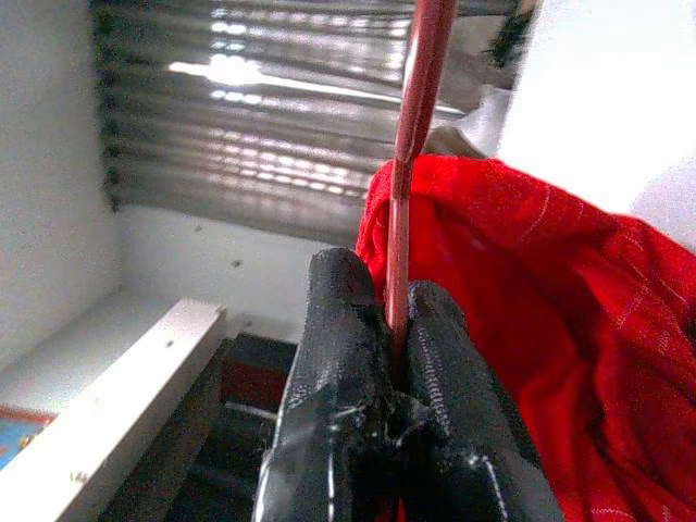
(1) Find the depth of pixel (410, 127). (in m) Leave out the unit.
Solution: 0.076
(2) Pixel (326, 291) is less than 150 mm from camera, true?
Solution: yes
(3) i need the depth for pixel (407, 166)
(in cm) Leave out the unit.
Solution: 8.4
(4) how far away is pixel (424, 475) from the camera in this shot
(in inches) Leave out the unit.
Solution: 2.3
